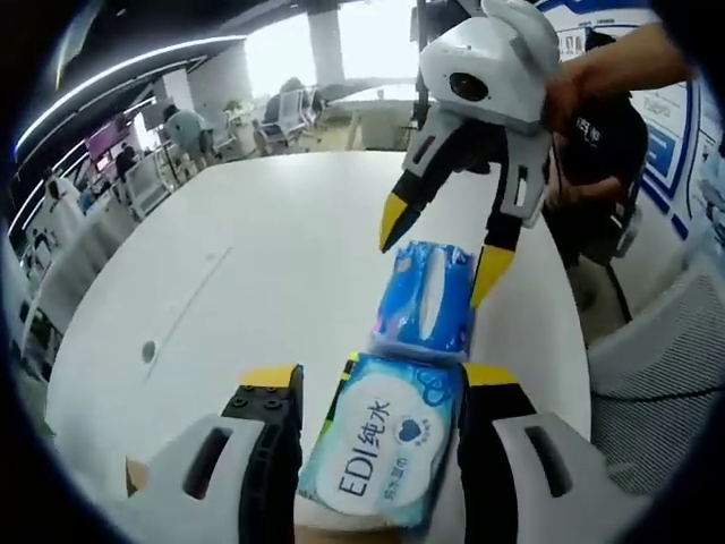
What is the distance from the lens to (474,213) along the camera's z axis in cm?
39.7

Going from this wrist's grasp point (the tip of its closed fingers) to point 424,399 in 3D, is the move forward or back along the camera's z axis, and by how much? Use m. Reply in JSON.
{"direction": "forward", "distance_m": 0.020}

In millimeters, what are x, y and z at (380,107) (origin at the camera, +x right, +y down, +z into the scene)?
(62, -1317, 1732)

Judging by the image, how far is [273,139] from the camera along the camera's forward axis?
263.0 centimetres

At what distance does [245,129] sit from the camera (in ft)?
9.702

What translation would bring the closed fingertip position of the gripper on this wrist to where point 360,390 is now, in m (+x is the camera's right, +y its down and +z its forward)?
(-0.006, 0.039, 0.027)

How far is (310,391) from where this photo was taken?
0.211 meters

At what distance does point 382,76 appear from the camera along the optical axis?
3389 millimetres

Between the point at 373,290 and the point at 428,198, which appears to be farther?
the point at 373,290

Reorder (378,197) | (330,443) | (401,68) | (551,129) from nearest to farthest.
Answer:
(551,129), (330,443), (378,197), (401,68)

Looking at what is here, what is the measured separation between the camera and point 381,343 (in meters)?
0.199

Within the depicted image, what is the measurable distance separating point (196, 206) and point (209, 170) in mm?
388

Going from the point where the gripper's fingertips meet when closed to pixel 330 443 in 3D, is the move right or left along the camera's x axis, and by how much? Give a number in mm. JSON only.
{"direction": "left", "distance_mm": 26}

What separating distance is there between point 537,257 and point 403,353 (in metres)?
0.273

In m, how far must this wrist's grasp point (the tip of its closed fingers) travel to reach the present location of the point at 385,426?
0.058

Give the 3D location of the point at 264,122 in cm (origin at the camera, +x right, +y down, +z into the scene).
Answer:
(-139.9, -180.6, 249.8)

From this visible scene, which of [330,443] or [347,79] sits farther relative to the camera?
[347,79]

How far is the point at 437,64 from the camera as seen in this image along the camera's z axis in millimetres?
92

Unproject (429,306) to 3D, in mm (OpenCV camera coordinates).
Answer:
(50, 39, 206)

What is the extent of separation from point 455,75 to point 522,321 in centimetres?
26.4

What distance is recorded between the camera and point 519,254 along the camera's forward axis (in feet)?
1.049

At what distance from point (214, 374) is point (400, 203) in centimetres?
28.0

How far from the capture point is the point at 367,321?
26.7cm

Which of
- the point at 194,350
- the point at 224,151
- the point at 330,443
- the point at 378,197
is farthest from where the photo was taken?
the point at 224,151

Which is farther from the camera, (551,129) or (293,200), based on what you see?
(293,200)

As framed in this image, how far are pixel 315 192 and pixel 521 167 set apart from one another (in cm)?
44.1

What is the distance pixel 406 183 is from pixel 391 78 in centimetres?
458.8
